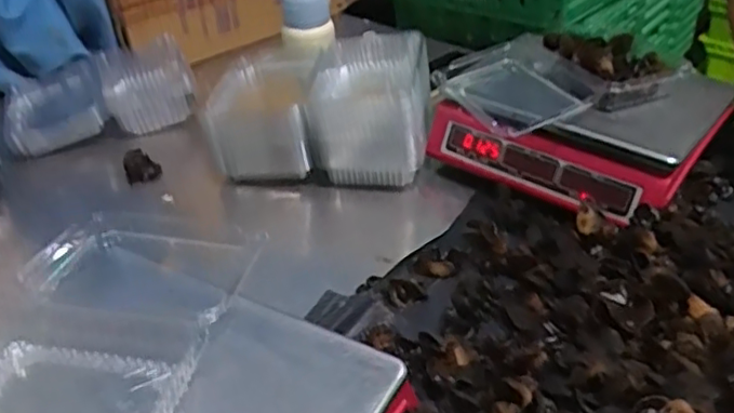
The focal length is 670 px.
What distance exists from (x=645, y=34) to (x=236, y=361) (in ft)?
3.468

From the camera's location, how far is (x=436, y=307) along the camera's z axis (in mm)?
685

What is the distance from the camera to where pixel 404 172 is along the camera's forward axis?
828 mm

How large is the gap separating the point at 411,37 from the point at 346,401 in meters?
0.527

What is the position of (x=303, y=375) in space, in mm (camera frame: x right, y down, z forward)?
(-47, 124, 495)

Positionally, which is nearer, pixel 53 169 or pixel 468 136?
pixel 468 136

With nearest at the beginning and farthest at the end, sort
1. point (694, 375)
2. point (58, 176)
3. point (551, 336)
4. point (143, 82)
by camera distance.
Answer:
point (694, 375) < point (551, 336) < point (58, 176) < point (143, 82)

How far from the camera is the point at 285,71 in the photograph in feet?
3.028

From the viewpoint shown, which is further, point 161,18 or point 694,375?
point 161,18

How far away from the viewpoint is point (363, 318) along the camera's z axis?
0.674 metres

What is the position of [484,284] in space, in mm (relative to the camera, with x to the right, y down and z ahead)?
(118, 78, 673)

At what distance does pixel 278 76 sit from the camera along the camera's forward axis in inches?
36.40

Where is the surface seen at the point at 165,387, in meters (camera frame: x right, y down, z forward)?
(-0.140, 0.126, 0.472)

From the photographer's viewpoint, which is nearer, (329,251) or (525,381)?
(525,381)

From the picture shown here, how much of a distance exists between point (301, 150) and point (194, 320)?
0.370 m

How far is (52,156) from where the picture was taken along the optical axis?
93.8 centimetres

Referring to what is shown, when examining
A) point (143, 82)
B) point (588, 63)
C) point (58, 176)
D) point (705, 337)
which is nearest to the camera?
point (705, 337)

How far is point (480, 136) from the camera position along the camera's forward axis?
827 mm

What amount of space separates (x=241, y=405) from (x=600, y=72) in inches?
22.17

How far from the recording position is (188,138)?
95.7cm

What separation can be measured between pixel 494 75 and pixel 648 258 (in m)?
0.316

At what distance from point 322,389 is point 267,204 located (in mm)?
393

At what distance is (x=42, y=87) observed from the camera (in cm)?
103.4
